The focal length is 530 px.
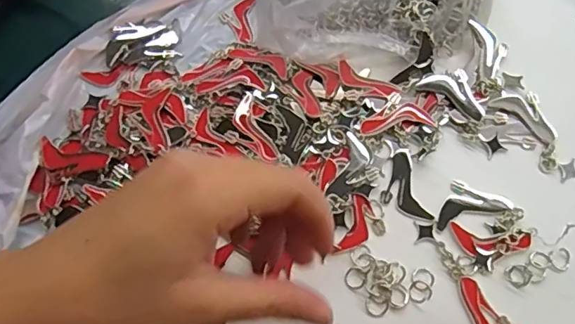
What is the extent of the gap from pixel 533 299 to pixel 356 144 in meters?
0.136

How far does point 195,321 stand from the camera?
0.210 meters

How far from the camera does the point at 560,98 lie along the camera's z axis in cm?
33.6

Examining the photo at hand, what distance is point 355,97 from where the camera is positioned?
34.0 cm

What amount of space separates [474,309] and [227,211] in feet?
0.532

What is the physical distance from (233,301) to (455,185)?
0.546 ft

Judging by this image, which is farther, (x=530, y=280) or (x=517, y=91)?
(x=517, y=91)

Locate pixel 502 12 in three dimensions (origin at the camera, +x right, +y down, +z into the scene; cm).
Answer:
(15.4, -10.8, 36.1)

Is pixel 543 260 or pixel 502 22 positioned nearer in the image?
pixel 543 260

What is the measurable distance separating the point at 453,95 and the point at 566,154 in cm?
8.1

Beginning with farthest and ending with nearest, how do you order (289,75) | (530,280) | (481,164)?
(289,75)
(481,164)
(530,280)

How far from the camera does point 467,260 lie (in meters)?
0.300

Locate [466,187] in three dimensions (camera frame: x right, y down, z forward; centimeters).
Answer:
(11.0, 1.6, 31.6)

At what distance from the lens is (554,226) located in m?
0.304

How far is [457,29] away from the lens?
1.154ft

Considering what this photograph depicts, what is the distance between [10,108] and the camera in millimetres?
366

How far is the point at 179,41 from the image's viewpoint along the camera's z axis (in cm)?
37.8

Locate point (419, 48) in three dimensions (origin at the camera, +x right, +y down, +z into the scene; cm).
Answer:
(8.8, -7.5, 34.2)

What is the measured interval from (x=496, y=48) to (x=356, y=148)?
12.3 centimetres

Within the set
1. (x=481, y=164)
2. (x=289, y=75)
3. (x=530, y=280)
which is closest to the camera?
(x=530, y=280)

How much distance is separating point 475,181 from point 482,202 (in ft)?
0.047

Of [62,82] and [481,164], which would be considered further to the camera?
[62,82]

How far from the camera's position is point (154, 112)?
0.352 m
